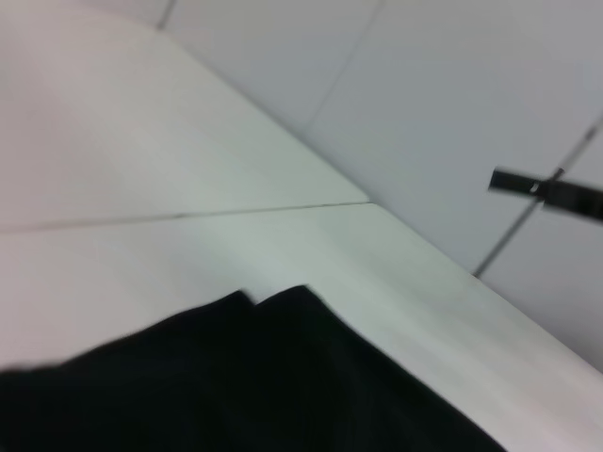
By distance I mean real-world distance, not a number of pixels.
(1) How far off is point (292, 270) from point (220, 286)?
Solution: Approximately 4.4 inches.
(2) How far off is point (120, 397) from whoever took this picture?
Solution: Approximately 12.6 inches.
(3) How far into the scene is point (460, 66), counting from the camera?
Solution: Approximately 33.8 inches.
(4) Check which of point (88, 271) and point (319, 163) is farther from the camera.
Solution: Point (319, 163).
